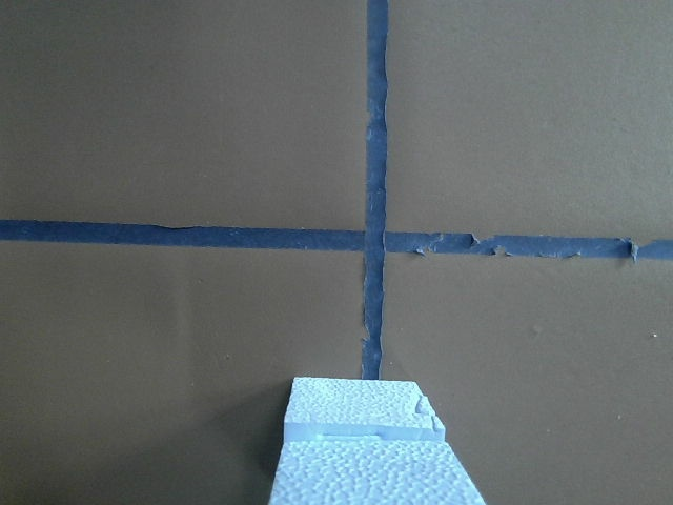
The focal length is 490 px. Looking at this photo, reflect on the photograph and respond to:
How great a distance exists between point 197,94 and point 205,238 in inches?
2.68

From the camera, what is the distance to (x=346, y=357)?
0.24m

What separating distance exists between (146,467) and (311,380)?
0.09 m

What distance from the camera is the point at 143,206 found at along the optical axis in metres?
0.23

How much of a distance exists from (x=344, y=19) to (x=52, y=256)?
17.8 centimetres

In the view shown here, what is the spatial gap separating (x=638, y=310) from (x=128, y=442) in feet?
0.84

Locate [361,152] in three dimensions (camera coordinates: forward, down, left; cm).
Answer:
(23.4, -4.9, -1.2)

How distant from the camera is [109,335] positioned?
0.23 metres

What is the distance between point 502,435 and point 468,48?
187 mm

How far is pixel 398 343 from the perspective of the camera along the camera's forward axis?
0.776 feet

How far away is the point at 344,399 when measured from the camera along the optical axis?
206 millimetres

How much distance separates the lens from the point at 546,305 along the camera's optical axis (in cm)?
23.8

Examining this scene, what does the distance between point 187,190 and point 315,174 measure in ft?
0.20

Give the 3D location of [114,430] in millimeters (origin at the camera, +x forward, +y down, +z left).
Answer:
(234, 84, 107)

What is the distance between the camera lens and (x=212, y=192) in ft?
0.76

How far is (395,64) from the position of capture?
0.23m

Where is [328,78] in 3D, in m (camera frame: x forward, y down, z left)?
(0.233, -0.084, 0.004)

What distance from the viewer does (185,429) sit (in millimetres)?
235
